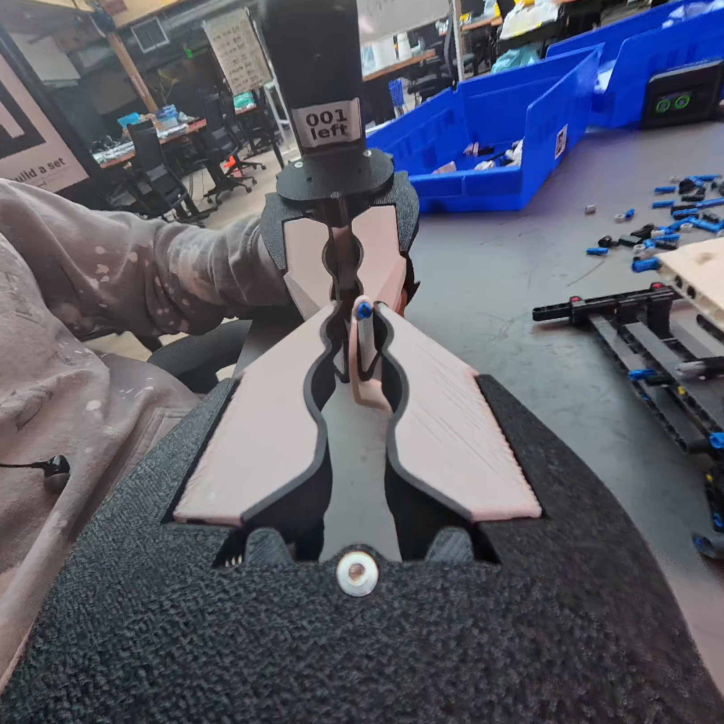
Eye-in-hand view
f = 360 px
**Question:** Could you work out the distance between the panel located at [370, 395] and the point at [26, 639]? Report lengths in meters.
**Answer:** ~0.21 meters

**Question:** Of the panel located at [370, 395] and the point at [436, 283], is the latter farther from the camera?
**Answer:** Yes

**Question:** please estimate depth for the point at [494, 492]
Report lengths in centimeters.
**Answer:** ~7 centimeters

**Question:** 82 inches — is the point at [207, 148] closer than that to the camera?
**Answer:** No

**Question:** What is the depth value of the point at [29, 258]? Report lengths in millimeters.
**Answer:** ~298 millimeters

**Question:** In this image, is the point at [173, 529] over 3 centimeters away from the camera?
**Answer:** Yes

